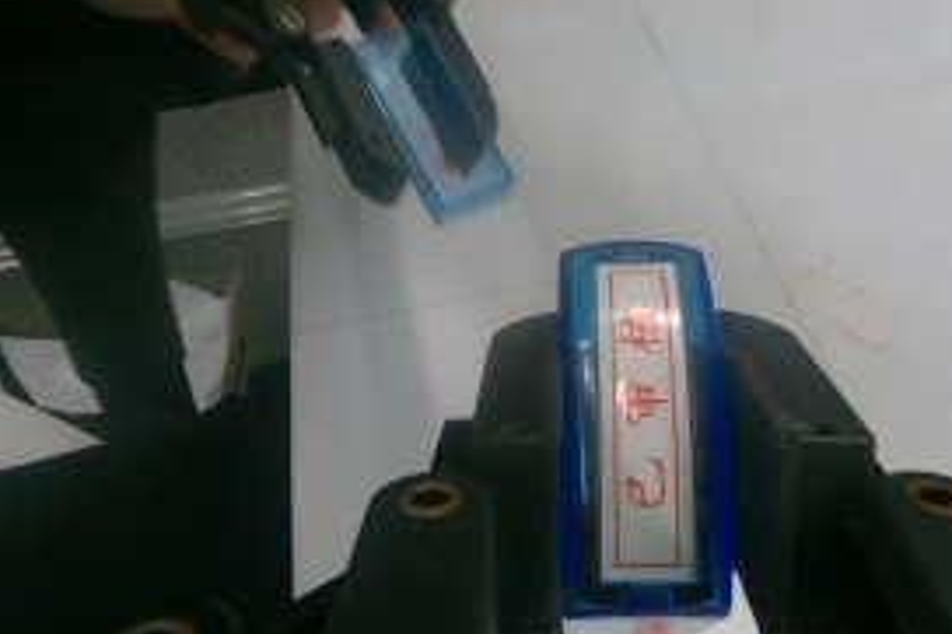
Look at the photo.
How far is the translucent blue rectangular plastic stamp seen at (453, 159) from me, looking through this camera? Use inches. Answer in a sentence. The distance between the lens and the translucent blue rectangular plastic stamp seen at (453, 159) is 8.0 inches.
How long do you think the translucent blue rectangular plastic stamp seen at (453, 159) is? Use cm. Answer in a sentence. The object referred to as the translucent blue rectangular plastic stamp seen at (453, 159) is roughly 5.5 centimetres long.
